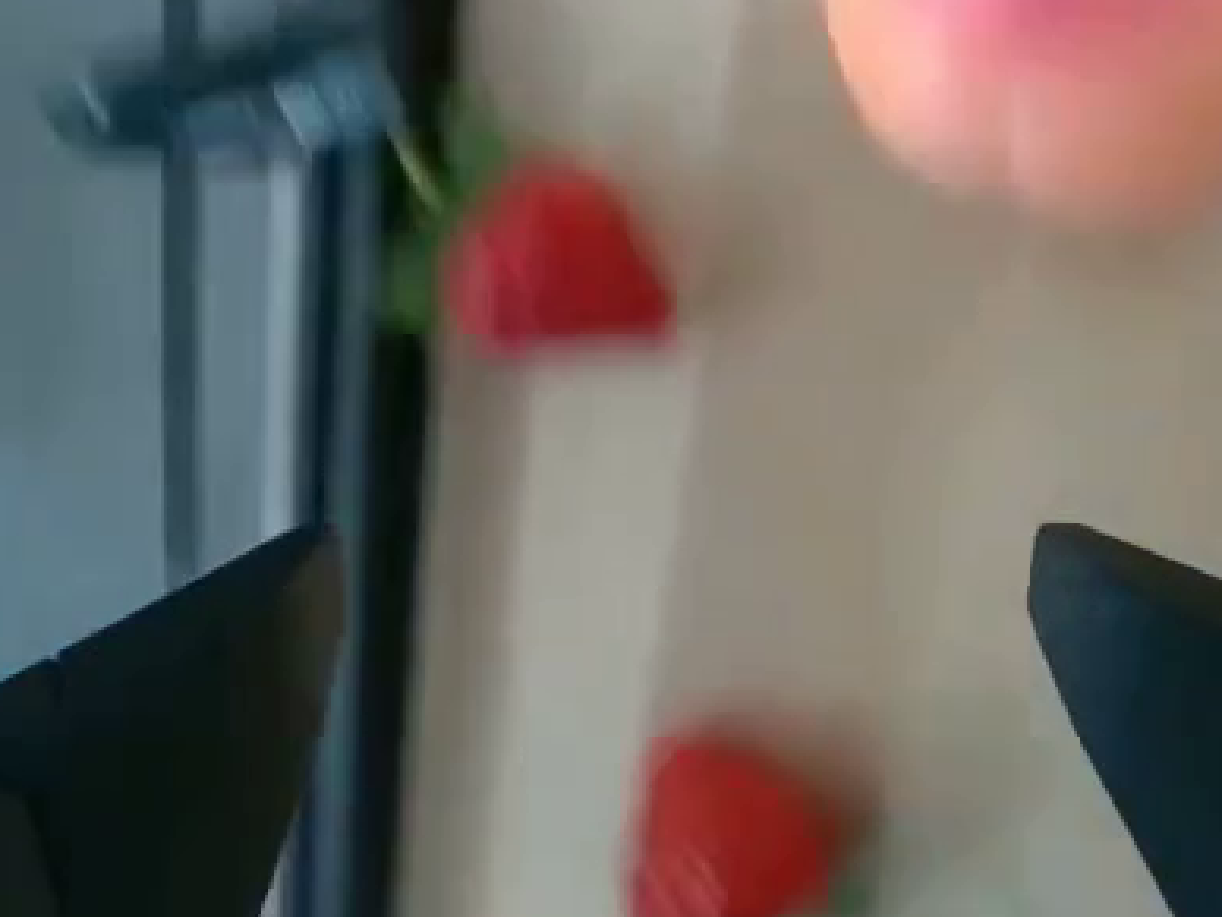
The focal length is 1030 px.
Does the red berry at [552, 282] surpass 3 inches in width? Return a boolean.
false
